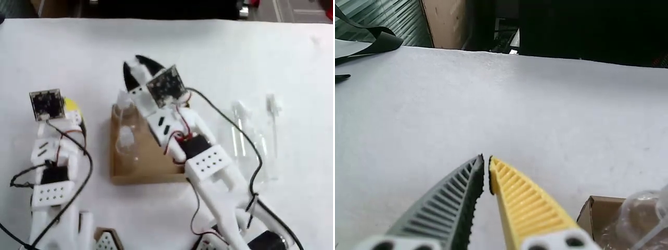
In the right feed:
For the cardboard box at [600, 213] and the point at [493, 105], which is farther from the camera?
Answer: The point at [493, 105] is the more distant one.
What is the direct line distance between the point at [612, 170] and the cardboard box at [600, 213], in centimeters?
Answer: Somewhere around 8.0 centimeters.
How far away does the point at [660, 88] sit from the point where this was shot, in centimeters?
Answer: 33.6 centimeters or so.
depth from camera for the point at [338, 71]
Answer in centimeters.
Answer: That's 35.3 centimeters.
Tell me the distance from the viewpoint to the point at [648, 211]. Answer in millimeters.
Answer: The depth is 139 millimeters.
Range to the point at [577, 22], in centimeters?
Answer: Approximately 45.2 centimeters.
